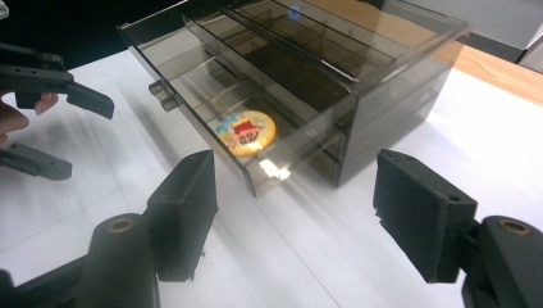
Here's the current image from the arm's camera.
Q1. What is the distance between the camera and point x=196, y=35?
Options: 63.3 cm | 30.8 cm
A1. 30.8 cm

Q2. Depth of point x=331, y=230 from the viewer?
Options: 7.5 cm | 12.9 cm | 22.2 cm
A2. 22.2 cm

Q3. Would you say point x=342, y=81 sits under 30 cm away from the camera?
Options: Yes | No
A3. Yes

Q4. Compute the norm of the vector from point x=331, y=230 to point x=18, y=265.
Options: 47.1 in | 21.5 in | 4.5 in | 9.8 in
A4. 9.8 in

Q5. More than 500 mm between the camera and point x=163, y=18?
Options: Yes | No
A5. No

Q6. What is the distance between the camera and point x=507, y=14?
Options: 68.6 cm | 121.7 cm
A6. 121.7 cm

